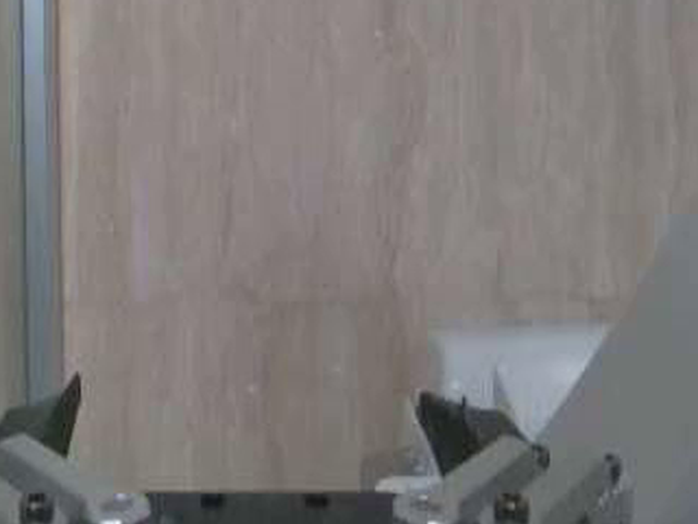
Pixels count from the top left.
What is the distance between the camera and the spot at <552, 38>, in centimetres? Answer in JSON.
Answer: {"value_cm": 77.0}
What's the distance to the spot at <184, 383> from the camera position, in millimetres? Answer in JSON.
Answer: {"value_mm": 743}
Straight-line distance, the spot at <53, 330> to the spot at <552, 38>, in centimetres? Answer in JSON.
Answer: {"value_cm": 57.6}
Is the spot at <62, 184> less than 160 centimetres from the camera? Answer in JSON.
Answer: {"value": true}
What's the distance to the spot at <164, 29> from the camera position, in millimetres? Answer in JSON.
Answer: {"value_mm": 728}
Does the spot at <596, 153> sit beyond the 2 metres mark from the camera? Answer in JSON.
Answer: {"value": false}
